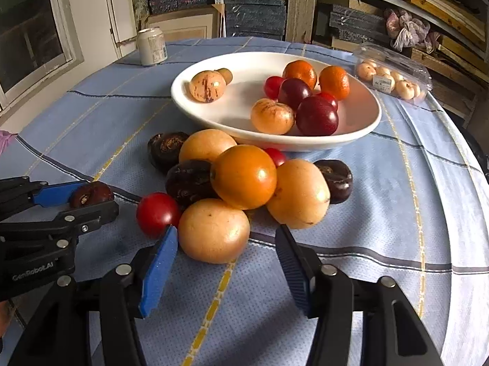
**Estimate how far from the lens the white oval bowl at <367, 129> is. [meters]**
Close to 0.154 m.

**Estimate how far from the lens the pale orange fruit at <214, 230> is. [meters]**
Close to 0.117 m.

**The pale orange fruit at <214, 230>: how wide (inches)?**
Close to 1.7 in.

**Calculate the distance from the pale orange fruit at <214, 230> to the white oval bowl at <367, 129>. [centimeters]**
~15.5 cm

